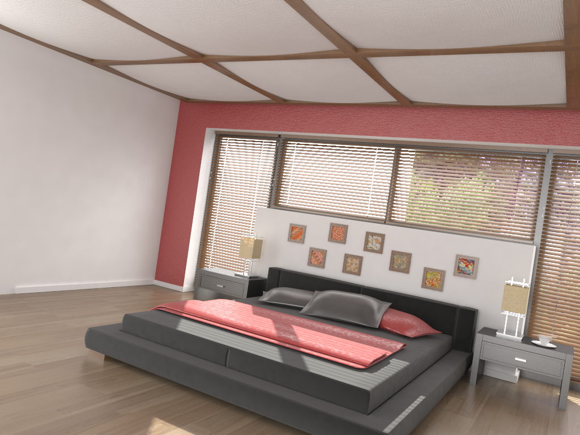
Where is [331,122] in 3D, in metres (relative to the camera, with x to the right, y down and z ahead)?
(0.46, -1.04, 5.50)

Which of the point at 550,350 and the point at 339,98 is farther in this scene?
the point at 339,98

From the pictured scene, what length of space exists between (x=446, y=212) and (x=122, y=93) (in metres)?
3.83

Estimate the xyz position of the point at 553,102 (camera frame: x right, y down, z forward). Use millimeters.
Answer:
(2166, -944, 4135)

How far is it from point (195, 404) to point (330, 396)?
0.79 meters

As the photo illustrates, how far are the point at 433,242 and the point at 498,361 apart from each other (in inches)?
48.2

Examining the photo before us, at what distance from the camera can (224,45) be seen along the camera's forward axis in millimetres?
3737

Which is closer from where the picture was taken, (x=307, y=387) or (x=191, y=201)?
(x=307, y=387)

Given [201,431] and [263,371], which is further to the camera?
[263,371]

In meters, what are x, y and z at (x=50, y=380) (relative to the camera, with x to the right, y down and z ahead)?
(-1.40, 0.95, 2.94)

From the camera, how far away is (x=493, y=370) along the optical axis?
4.44 m

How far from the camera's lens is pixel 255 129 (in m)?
5.99

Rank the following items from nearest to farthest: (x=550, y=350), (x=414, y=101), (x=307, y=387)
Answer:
1. (x=307, y=387)
2. (x=550, y=350)
3. (x=414, y=101)

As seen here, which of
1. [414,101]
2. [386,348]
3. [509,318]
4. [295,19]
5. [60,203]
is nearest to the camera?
[295,19]

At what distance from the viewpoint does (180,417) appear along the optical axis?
8.84ft

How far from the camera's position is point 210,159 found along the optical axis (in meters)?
6.52

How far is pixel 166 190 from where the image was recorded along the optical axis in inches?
260

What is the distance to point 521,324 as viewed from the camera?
4.36 m

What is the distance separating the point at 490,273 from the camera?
4514 mm

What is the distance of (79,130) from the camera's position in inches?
211

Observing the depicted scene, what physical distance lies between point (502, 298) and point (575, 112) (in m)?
1.74

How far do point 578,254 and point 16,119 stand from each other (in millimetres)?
5294

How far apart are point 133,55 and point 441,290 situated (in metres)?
3.51
